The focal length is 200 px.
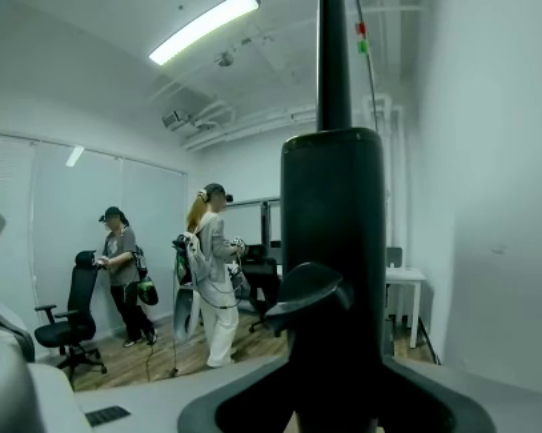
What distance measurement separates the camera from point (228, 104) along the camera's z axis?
331.0cm

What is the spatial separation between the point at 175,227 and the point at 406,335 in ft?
12.800

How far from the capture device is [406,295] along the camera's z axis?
6.269 feet

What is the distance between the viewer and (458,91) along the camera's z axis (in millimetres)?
854

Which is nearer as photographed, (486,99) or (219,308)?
(486,99)

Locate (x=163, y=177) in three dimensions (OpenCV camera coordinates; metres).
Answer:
(-1.861, -0.689, 3.539)

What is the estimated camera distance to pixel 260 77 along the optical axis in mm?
3113

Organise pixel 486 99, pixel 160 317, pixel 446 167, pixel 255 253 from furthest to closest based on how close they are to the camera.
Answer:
pixel 160 317
pixel 255 253
pixel 446 167
pixel 486 99

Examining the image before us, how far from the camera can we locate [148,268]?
3123mm

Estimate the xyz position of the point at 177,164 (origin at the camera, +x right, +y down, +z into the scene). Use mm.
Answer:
(-1706, -958, 3775)

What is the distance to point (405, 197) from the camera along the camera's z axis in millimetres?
2235

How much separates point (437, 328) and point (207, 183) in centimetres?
418.8

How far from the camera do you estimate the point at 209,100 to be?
3.671 metres

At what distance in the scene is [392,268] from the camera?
2089mm

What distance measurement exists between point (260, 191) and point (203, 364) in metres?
2.527

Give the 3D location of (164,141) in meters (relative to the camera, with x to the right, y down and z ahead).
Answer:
(-1.902, -1.326, 3.585)

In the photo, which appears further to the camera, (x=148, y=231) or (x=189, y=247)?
(x=148, y=231)

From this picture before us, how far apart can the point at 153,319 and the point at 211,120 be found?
3372 mm

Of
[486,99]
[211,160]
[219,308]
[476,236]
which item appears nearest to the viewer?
[486,99]

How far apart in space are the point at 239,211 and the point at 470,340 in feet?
11.657

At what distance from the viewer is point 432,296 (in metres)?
1.441

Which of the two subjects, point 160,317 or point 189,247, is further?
point 160,317

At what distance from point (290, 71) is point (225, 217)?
2622 mm
